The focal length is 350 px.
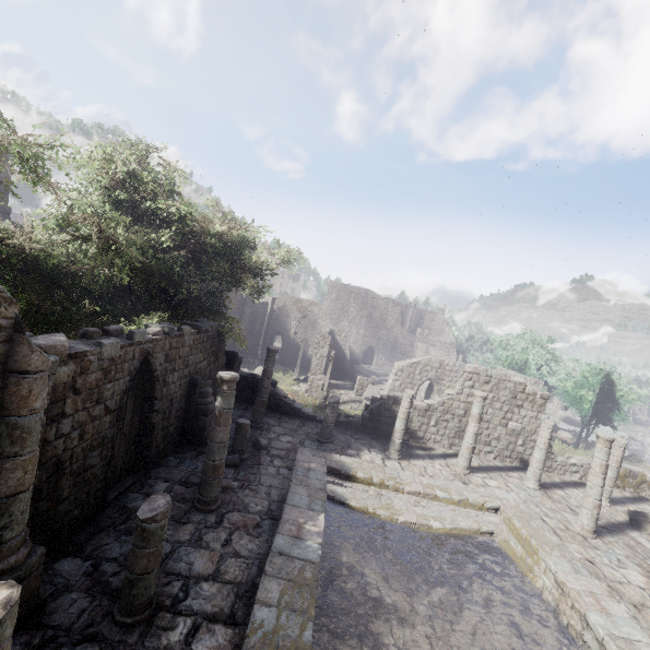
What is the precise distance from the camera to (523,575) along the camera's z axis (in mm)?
10774

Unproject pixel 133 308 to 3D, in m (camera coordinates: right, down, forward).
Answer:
(-7.92, -0.66, 14.62)

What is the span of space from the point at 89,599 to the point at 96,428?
332 centimetres

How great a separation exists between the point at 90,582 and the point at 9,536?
252 centimetres

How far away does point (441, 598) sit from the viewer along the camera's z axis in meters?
9.18

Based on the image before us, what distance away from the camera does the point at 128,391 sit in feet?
32.7

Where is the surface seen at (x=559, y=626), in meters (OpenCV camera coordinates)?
(6.13, 7.86, 9.09)

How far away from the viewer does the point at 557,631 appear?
8895mm

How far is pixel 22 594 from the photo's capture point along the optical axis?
5990 millimetres

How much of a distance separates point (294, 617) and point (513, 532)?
9.47 m

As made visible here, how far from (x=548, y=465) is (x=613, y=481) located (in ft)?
10.2

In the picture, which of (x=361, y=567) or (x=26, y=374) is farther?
(x=361, y=567)

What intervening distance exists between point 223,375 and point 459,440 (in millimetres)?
15068

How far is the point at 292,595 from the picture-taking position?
753cm

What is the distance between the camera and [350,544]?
10.4 metres

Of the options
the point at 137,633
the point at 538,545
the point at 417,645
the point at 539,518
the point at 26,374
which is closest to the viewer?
the point at 26,374

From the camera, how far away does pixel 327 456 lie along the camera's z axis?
14837 mm

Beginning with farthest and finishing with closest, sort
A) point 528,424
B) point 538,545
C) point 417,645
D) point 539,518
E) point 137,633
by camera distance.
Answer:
point 528,424, point 539,518, point 538,545, point 417,645, point 137,633

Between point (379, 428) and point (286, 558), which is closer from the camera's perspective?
point (286, 558)

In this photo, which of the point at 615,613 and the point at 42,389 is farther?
the point at 615,613

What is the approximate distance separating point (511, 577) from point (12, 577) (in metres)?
12.2

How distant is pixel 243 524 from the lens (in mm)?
9794

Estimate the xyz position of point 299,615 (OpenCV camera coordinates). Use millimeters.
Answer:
(-498, 5868, 7117)
